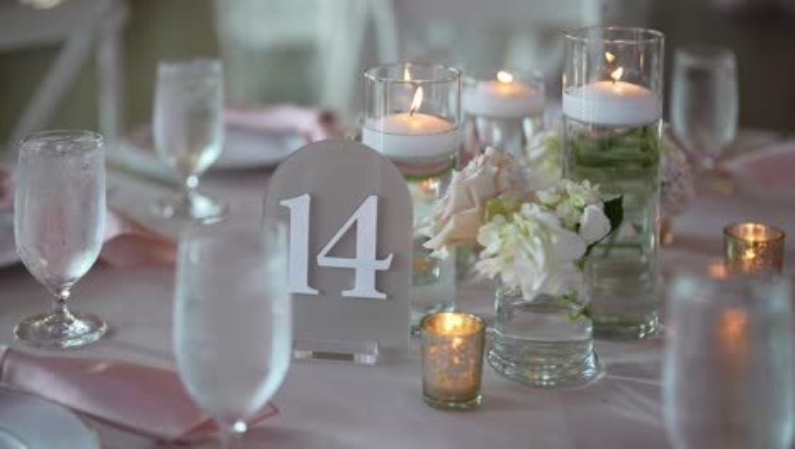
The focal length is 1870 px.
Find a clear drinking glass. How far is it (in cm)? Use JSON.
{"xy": [60, 228], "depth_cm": 150.9}
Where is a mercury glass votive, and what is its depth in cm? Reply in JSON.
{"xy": [452, 359], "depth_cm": 140.2}
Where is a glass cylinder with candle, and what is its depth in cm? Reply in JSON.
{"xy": [617, 164], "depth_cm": 152.2}
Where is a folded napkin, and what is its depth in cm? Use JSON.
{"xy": [286, 121], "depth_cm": 211.0}
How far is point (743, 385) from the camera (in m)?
1.183
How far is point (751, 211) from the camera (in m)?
1.879
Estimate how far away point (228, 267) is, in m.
1.255
